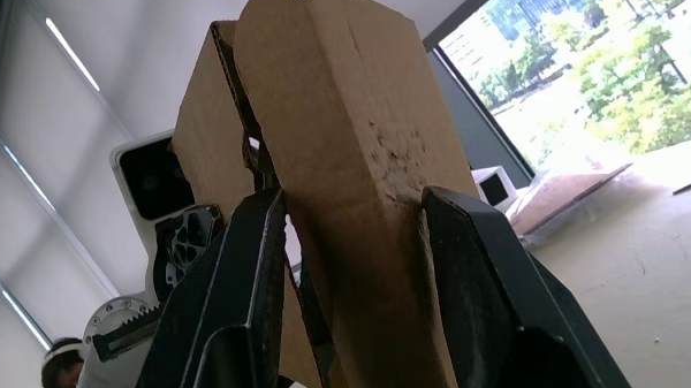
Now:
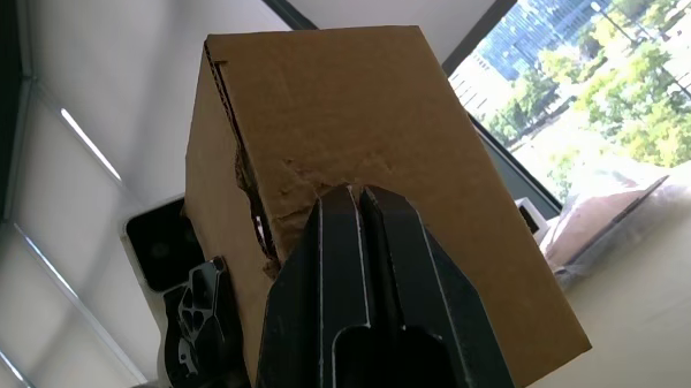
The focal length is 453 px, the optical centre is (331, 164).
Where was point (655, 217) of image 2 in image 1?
[613, 200]
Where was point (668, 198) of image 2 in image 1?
[627, 184]
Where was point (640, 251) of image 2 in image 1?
[594, 230]
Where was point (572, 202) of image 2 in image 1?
[542, 176]
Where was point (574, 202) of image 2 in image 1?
[543, 176]
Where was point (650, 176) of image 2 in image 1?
[616, 161]
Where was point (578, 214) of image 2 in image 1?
[545, 189]
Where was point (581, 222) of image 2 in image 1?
[545, 197]
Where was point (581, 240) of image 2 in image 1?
[542, 213]
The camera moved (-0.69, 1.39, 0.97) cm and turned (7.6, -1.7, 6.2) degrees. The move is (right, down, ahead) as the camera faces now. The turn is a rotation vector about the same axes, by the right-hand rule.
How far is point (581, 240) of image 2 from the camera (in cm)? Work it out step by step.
In image 1: (542, 213)
Lens distortion: small
With the camera's turn undone = (542, 213) rotated by (-7.6, 1.7, -6.2) degrees = (571, 251)
Disparity in y = 251 - 240 = 11 px
Pixels from centre = 251 - 164 = 87 px
Depth = (focal length · move down - pixels from centre · move ahead) / disparity = (453 · 1.39 - 87 · 0.97) / 11 = (629.67 - 84.39) / 11 = 545.28 / 11 = 49.6 cm
